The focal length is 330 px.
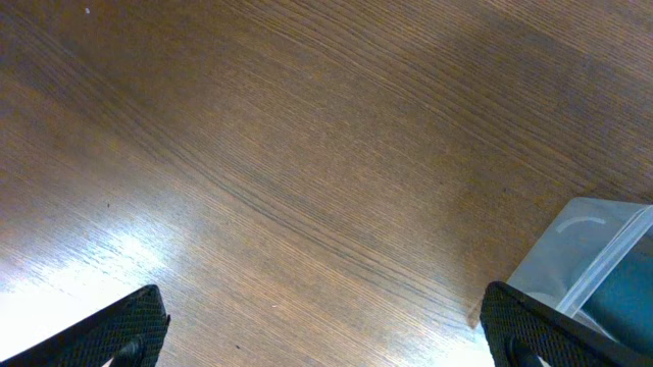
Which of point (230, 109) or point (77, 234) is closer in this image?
point (230, 109)

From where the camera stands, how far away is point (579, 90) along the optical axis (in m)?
0.285

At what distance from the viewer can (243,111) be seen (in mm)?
328

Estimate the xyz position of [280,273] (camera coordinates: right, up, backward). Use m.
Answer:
(-0.049, -0.092, -0.339)

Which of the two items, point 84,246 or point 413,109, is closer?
point 413,109

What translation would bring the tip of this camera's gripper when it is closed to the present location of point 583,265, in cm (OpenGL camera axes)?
(17.5, -2.2, -12.8)

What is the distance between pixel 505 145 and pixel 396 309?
18.6cm

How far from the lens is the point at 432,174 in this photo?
0.309m

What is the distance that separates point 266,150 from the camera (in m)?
0.329

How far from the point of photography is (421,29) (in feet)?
0.979

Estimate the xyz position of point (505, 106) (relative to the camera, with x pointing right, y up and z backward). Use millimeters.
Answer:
(159, 70, -295)

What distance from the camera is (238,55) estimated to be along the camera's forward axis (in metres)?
0.324

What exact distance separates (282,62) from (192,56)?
0.093 metres

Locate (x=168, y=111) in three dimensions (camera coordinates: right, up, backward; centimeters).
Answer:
(-16.3, 7.5, -33.9)

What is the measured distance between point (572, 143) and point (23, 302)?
61.0 centimetres

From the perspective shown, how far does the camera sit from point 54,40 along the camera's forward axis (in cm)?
34.9

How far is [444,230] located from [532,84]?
0.498 ft

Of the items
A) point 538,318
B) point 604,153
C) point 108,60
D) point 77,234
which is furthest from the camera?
point 77,234

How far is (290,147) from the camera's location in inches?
12.80

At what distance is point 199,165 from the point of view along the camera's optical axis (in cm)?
34.0

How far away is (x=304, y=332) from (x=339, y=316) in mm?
41

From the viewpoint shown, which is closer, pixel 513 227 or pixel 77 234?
pixel 513 227

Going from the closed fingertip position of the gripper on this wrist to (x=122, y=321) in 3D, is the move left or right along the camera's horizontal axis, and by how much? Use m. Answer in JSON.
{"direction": "left", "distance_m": 0.046}

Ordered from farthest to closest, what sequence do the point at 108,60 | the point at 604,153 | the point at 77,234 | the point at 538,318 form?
1. the point at 77,234
2. the point at 108,60
3. the point at 604,153
4. the point at 538,318

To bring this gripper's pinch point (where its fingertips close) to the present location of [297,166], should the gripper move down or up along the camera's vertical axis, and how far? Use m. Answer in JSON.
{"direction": "up", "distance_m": 0.051}

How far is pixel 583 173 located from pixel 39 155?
55.4 centimetres

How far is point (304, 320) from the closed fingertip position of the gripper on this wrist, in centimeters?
26.9
